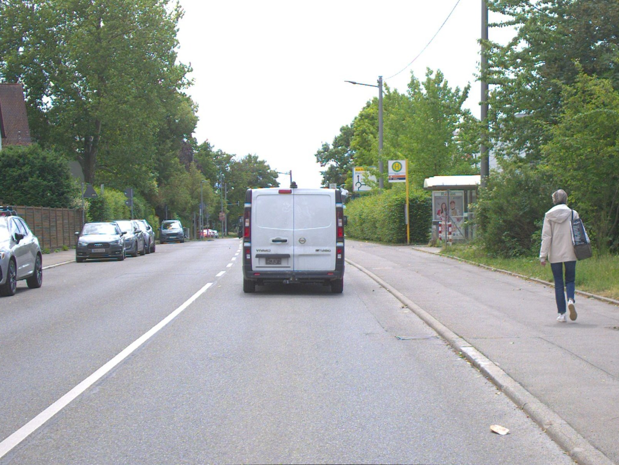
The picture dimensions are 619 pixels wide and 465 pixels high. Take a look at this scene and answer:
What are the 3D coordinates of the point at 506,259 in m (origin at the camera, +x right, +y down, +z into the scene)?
(5.33, 0.72, 35.90)

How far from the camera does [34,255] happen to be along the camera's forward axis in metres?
27.8

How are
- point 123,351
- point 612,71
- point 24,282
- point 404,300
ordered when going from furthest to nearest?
point 612,71 → point 24,282 → point 404,300 → point 123,351

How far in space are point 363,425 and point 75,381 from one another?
135 inches

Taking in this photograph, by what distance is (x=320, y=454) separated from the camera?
27.7 feet

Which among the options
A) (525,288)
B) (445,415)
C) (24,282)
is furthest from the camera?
(24,282)

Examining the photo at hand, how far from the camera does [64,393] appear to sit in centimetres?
1105

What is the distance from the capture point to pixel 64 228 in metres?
58.7

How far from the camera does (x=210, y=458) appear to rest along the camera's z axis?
322 inches

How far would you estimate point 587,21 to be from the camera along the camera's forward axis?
36795 millimetres

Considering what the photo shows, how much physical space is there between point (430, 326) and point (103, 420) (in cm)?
873

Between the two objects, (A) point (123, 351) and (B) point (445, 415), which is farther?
(A) point (123, 351)

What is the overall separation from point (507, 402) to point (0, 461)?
172 inches

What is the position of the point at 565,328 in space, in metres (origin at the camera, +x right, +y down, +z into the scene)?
(3.21, 1.19, 16.59)

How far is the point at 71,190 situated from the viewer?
219 ft

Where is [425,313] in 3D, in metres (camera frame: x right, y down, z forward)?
(1.71, 1.18, 19.60)

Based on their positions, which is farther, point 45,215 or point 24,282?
point 45,215

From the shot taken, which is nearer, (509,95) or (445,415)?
(445,415)

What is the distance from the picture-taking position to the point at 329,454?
8.47 metres

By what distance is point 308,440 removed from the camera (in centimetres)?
881

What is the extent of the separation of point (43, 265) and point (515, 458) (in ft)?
70.6

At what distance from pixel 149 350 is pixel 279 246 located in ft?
29.2

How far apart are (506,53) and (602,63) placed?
399cm
